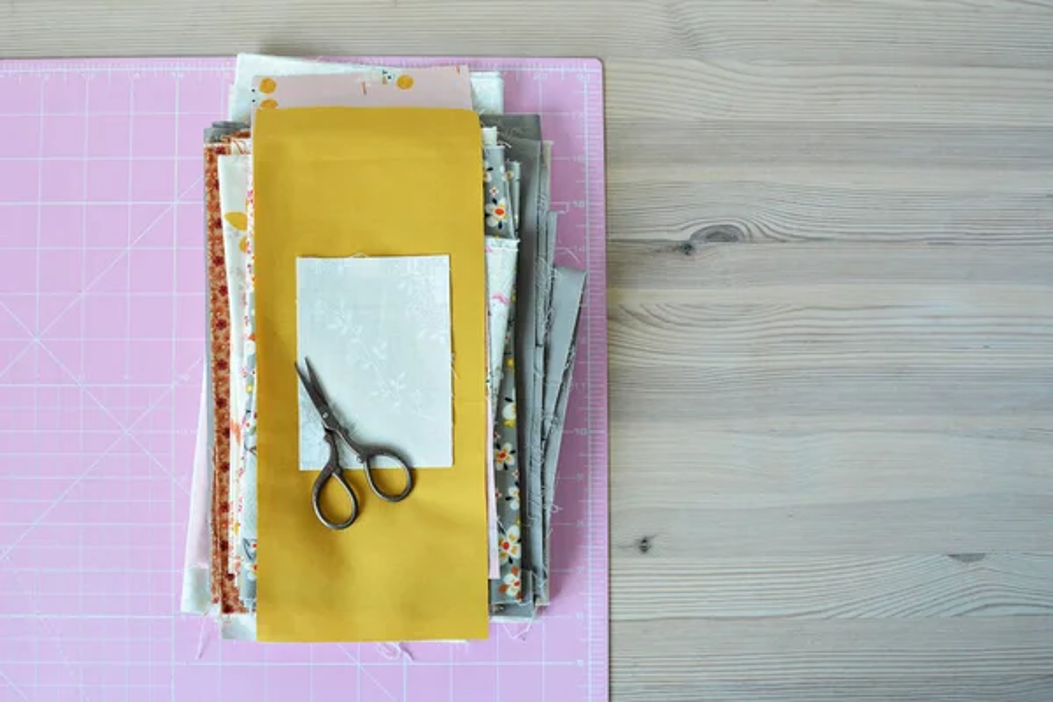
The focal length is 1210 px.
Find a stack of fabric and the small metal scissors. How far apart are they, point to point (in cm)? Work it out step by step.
Stack of fabric: at (393, 350), depth ≈ 67.9 cm
Small metal scissors: at (336, 455), depth ≈ 66.9 cm
Difference in the image plane ≈ 6.6 cm
Depth difference = 67.9 − 66.9 = 1.0 cm
Total distance = √(difference in the image plane² + depth difference²) = √(6.6² + 1.0²) = 6.7 cm
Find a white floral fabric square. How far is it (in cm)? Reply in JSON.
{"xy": [378, 355], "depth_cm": 67.7}
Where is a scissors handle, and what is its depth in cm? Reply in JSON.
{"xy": [339, 476], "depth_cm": 67.1}
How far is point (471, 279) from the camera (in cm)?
67.8
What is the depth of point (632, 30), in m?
0.76
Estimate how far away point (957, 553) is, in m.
0.75
